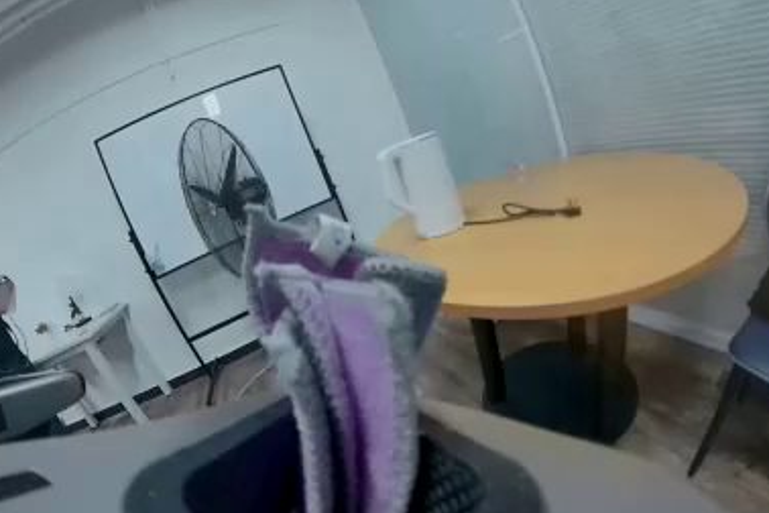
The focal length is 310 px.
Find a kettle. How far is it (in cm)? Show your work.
Location: (420, 184)
Endpoints: (390, 199), (452, 177)
Apparent span = √((452 - 390)² + (199 - 177)²) = 66 px
Physical span ≈ 16.8 cm
Distance = focal length · physical span / apparent span = 310 · 16.8 / 66 = 78.9 cm
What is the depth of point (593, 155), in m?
0.946
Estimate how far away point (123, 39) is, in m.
1.676
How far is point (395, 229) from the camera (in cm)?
101.0
